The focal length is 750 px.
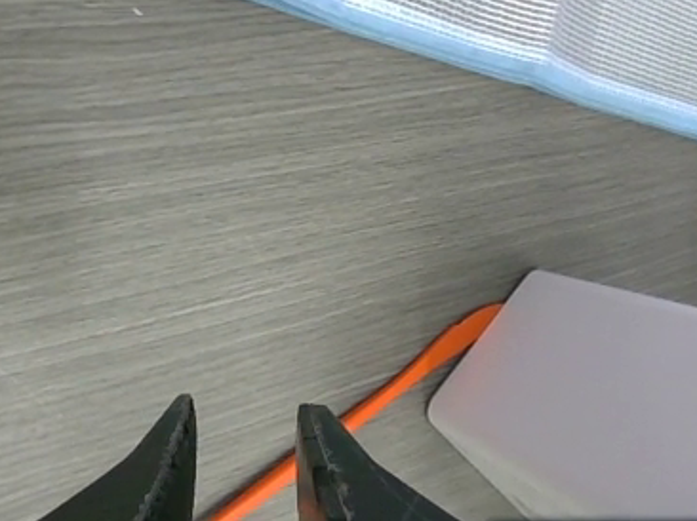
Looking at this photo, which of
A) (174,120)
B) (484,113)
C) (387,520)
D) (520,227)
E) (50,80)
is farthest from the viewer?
(520,227)

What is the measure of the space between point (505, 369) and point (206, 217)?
15.0 cm

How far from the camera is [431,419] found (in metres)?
0.35

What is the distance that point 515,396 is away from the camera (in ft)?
1.06

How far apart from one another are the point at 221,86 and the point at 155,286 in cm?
7.4

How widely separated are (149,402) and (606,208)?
24.7 centimetres

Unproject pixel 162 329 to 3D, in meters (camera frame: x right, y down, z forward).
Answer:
(-0.068, 0.025, 0.269)

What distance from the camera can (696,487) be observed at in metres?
0.25

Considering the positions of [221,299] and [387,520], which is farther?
[221,299]

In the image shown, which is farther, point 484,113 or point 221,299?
point 484,113

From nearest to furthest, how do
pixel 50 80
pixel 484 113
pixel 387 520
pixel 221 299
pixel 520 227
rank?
pixel 387 520
pixel 50 80
pixel 221 299
pixel 484 113
pixel 520 227

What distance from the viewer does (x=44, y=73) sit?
0.23m

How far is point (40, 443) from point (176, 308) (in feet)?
0.22

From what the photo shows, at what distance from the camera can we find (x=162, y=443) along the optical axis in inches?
4.30

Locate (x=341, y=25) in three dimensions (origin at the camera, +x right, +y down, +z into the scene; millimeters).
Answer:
(-3, -86, 283)

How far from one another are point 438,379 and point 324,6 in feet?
0.57

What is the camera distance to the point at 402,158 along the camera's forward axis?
1.029 ft

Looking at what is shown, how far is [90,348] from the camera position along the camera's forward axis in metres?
0.25

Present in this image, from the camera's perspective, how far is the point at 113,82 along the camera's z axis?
0.793ft

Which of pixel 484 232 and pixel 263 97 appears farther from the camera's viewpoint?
pixel 484 232

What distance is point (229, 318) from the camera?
284mm

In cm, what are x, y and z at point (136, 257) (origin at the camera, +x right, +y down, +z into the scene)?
(-7.5, -0.1, 25.7)

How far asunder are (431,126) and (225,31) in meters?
0.10
